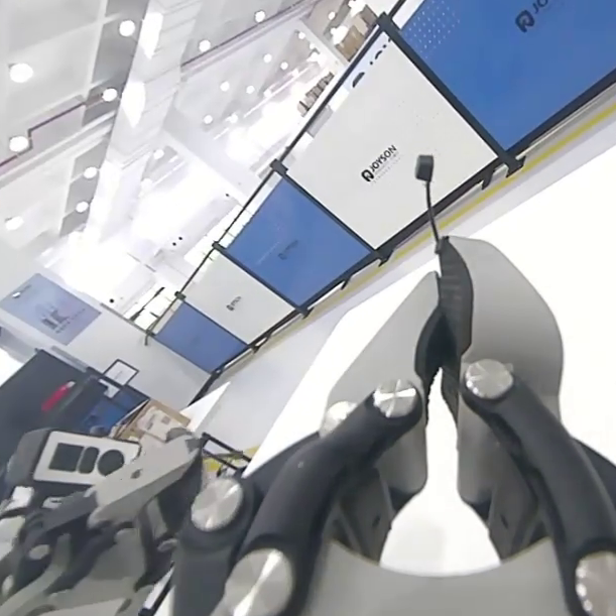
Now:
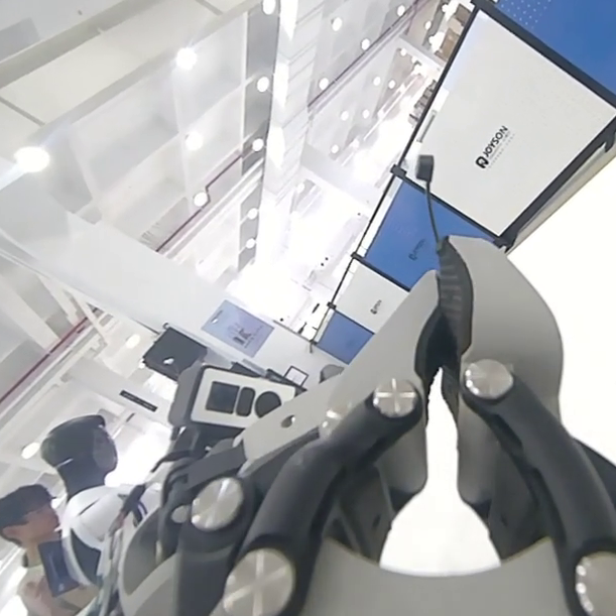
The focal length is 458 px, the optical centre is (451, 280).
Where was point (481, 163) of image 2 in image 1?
[366, 176]
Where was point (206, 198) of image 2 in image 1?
[26, 143]
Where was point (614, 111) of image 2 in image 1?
[493, 155]
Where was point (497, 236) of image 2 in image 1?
[373, 249]
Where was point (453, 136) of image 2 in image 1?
[345, 140]
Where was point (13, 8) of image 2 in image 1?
out of view
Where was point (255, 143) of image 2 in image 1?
[106, 93]
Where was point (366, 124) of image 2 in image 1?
[249, 101]
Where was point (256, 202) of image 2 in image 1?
[97, 160]
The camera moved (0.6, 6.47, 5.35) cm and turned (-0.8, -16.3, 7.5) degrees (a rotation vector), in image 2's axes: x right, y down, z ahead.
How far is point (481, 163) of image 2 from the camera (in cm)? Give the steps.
Match in image 1: (366, 176)
Lens distortion: small
With the camera's turn undone = (366, 176) rotated by (0.8, 16.3, -7.5) degrees = (484, 174)
Shift in y = 174 - 163 = 11 px
Pixels from centre = 174 - 280 = -106 px
Depth = (focal length * move down - pixels from centre * move ahead) / shift = (458 * 6.47 - (-106) * 5.35) / 11 = (2963.26 - (-567.1)) / 11 = 3530.36 / 11 = 320.9 cm
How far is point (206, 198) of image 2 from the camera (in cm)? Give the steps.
Match in image 1: (26, 143)
Lens distortion: too large to triangulate
Estimated depth: about 840.3 cm
